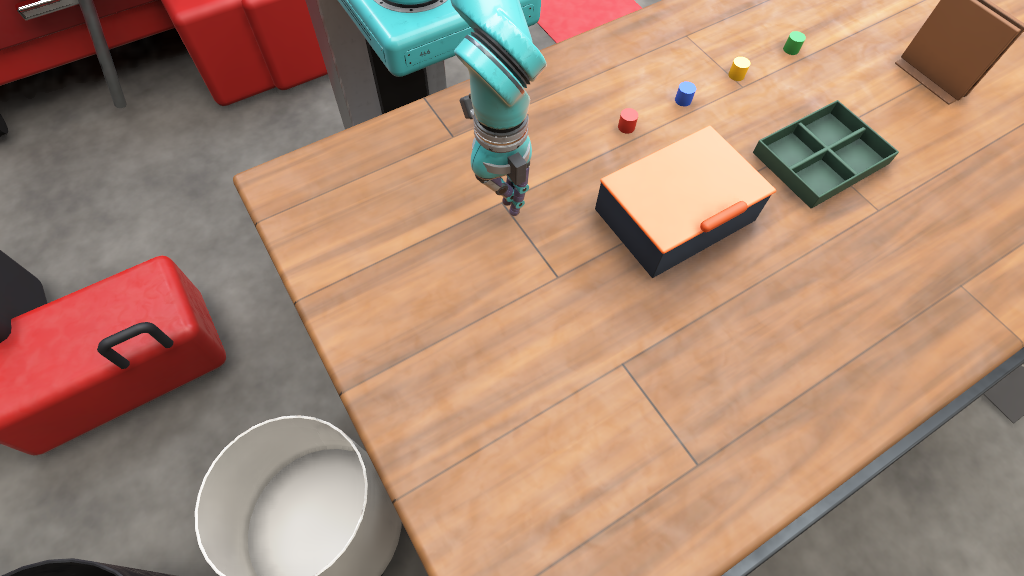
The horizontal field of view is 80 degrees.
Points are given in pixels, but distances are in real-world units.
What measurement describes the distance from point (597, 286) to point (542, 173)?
19.6cm

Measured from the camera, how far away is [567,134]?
912mm

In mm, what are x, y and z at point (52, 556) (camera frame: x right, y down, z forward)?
(-1052, 615, 1401)

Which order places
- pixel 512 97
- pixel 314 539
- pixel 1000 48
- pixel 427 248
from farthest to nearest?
pixel 314 539 > pixel 1000 48 > pixel 427 248 > pixel 512 97

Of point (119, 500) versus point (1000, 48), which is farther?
point (119, 500)

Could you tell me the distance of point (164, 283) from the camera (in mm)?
1503

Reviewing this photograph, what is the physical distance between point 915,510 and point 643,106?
4.117 ft

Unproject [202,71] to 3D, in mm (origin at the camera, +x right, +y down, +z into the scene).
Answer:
(-983, -688, 1943)

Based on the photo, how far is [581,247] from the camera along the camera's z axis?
814 mm

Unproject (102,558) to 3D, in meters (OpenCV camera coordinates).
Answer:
(-0.938, 0.619, 1.401)

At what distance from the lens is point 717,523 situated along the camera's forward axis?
0.647 m

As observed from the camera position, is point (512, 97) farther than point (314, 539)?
No

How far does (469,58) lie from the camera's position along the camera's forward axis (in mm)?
560

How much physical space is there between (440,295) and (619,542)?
1.161 feet

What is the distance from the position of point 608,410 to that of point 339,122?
1.682 meters

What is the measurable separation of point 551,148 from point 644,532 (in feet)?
1.752

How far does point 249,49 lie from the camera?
1.961 meters

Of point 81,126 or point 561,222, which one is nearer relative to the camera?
point 561,222

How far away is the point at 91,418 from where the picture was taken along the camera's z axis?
148.6 cm

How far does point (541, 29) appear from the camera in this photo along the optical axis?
2319mm

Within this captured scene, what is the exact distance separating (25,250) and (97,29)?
683mm

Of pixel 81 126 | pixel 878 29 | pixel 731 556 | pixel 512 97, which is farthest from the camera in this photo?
pixel 81 126

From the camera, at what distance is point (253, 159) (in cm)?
198.2
